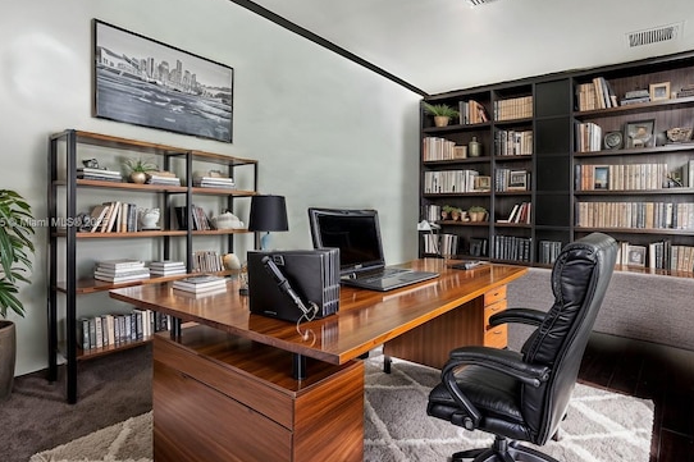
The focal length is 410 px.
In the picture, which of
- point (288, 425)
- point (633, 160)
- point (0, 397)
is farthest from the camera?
point (633, 160)

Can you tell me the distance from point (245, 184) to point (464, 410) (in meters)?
2.63

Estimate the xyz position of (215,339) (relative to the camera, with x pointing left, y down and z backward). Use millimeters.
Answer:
(465, 386, -1481)

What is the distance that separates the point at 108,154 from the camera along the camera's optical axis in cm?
269

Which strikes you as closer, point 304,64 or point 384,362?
point 384,362

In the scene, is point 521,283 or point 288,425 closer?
point 288,425

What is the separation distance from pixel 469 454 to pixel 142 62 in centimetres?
297

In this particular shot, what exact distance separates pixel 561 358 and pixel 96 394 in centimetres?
237

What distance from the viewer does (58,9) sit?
244 centimetres

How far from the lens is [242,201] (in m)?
3.47

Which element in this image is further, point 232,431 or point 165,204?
point 165,204

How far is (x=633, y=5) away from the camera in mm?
2994

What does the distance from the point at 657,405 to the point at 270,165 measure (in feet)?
10.4

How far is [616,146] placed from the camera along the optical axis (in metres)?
4.06

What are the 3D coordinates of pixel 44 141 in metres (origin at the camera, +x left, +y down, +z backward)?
(1.77, -0.52, -2.44)

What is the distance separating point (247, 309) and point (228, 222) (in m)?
1.79

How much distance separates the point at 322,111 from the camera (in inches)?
161

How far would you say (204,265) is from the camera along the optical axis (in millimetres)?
3084

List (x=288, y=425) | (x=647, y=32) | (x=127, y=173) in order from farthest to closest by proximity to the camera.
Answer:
(x=647, y=32) → (x=127, y=173) → (x=288, y=425)

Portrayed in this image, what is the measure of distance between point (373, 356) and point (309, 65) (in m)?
2.69

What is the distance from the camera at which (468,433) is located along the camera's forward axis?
1950 millimetres

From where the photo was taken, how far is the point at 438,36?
365 cm

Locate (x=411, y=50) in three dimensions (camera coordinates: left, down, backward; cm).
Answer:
(-64, -178, -399)
